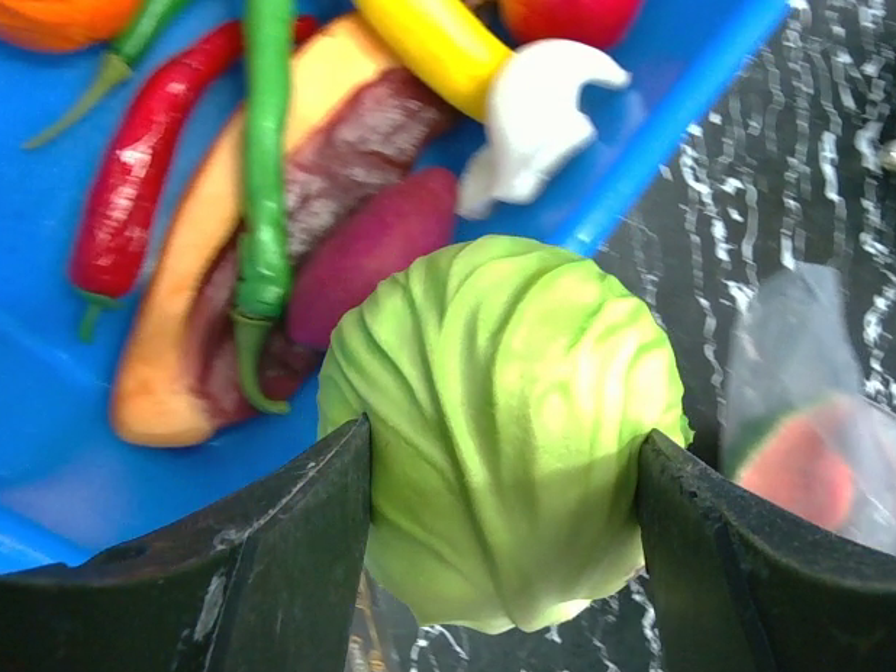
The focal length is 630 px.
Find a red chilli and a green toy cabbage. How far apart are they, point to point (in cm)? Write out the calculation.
Red chilli: at (141, 158), depth ~ 25.1 cm
Green toy cabbage: at (503, 392), depth ~ 12.2 cm
Offset in the image plane ~ 17.1 cm
Depth offset = 25.1 - 12.2 = 12.9 cm
Distance = sqrt(offset in the image plane**2 + depth offset**2) = sqrt(17.1**2 + 12.9**2) = 21.4 cm
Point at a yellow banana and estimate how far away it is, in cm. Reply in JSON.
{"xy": [438, 42], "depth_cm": 27.5}
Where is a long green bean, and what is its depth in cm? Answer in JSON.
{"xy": [261, 158], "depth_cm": 25.3}
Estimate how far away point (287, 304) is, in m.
0.267
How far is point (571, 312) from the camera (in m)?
0.134
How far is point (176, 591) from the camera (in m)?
0.061
